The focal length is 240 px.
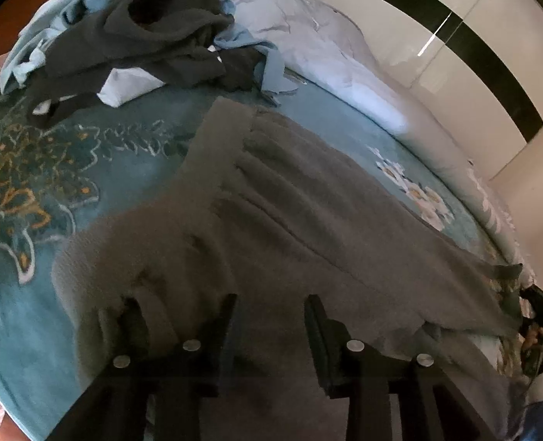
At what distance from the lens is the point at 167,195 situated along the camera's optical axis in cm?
13.5

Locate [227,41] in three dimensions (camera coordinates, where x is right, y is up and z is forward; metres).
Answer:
(-0.059, 0.244, 0.249)

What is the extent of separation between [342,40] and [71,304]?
1041 mm

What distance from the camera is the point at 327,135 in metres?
0.34

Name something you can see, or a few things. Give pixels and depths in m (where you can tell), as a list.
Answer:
- white wall (459, 55)
- grey garment (305, 213): 0.164 m
- teal floral bedspread (34, 183)

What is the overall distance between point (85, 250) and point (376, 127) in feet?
1.80

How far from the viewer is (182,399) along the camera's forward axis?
0.151ft

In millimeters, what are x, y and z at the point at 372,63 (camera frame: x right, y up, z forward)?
(529, 840, 967)

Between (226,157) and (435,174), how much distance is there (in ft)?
1.80

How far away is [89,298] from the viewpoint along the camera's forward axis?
0.08 meters

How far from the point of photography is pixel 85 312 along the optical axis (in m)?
0.07

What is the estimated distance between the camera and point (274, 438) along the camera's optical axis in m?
0.08

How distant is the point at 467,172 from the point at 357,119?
391mm

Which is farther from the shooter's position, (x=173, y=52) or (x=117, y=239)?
(x=173, y=52)

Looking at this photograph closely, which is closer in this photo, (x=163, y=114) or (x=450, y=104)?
(x=163, y=114)

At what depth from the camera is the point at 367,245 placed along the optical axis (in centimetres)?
17.3

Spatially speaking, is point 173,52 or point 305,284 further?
point 173,52

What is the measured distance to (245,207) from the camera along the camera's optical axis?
15.3 cm
